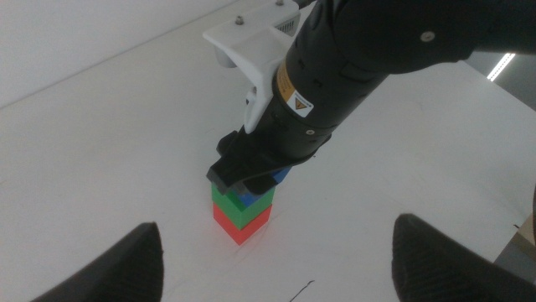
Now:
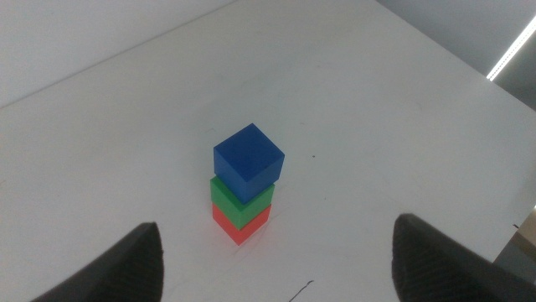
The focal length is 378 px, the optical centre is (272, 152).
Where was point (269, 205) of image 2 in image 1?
[270, 205]
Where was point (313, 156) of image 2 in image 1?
[314, 156]
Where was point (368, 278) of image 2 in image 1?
[368, 279]
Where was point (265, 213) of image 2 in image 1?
[266, 213]
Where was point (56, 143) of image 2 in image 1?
[57, 143]
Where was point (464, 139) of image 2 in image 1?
[464, 139]
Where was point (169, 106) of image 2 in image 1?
[170, 106]
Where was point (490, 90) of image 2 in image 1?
[490, 90]
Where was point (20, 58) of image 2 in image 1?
[21, 58]
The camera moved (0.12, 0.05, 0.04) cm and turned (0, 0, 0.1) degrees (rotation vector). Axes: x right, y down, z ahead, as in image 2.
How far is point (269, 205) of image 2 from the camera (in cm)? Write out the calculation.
Same point in image 1: (270, 205)
Lens distortion: small
With the camera's turn undone = (270, 205) rotated by (0, 0, -0.1) degrees = (270, 205)
Disparity in x = 270 - 269 = 1 px, too small to triangulate
Depth by eye ≈ 44.5 cm
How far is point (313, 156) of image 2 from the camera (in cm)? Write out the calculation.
Same point in image 1: (314, 156)
Lens distortion: small
With the camera's turn undone = (314, 156) rotated by (0, 0, -0.1) degrees = (314, 156)
Disparity in x = 314 - 313 = 1 px, too small to triangulate
Depth by eye ≈ 55.8 cm
